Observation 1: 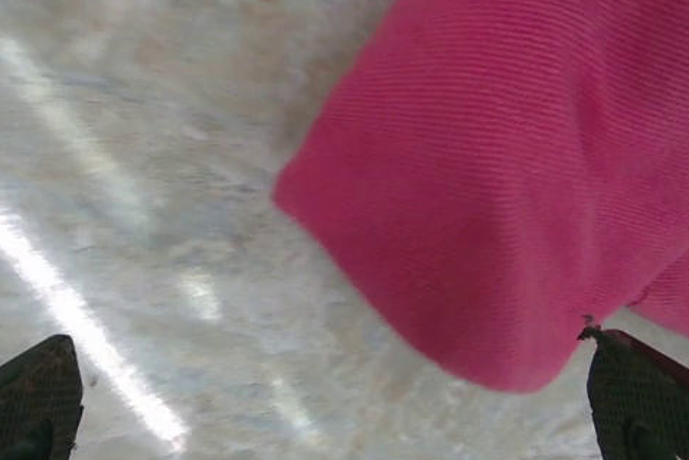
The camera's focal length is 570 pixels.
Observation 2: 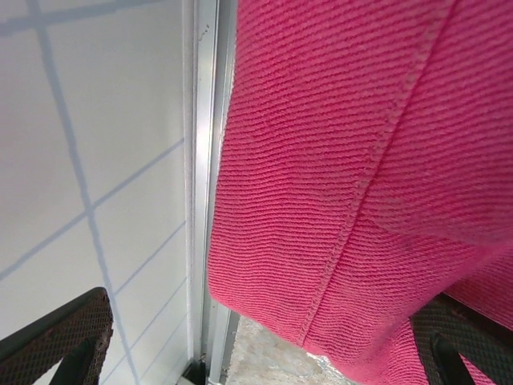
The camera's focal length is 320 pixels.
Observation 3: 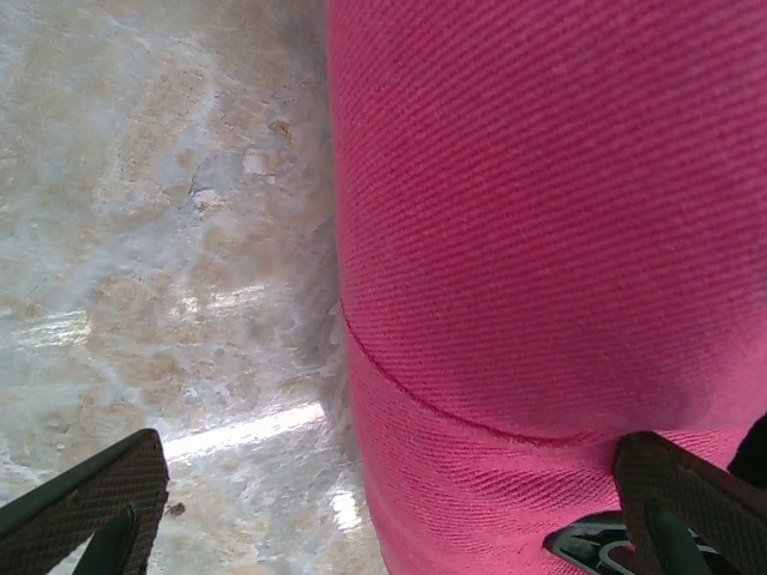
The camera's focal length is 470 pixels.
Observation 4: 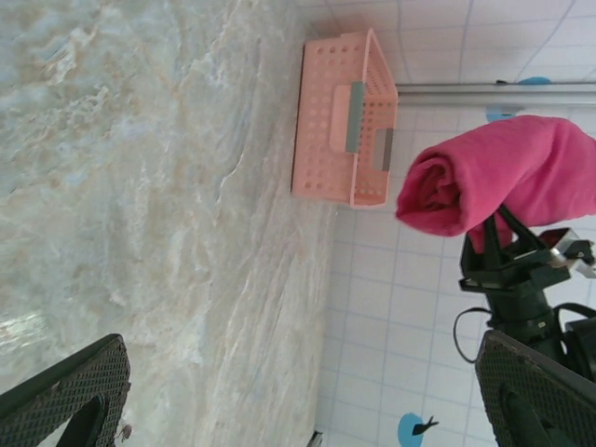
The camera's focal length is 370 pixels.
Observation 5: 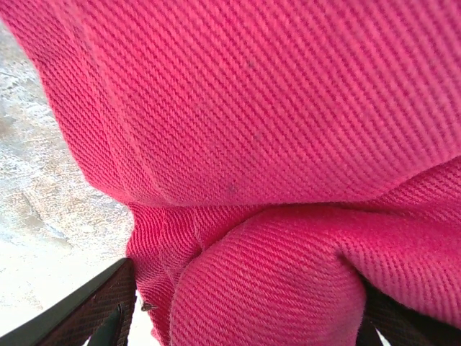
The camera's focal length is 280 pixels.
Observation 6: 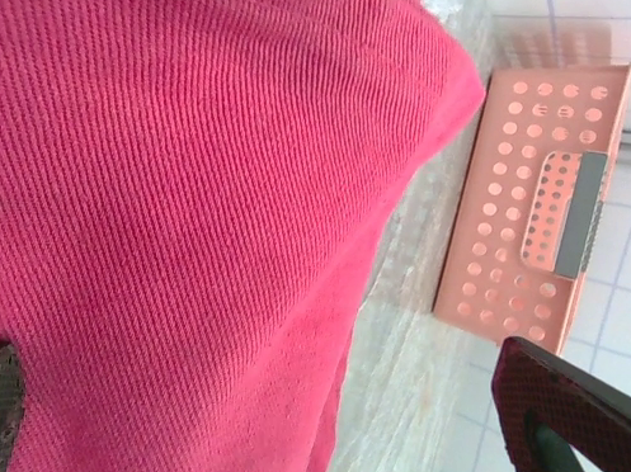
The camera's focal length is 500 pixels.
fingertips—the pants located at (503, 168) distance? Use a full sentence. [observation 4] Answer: The gap from the gripper tips to the pants located at (503, 168) is around 31.4 cm.
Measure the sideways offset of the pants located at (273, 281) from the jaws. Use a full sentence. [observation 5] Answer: With respect to the gripper tips, the lateral displacement of the pants located at (273, 281) is 0.8 cm to the right.
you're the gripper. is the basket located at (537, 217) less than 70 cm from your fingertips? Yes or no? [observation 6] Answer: yes
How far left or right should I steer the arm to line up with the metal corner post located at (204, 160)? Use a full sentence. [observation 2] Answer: The TCP must translate sideways to align with the metal corner post located at (204, 160), by 3.1 cm to the left.
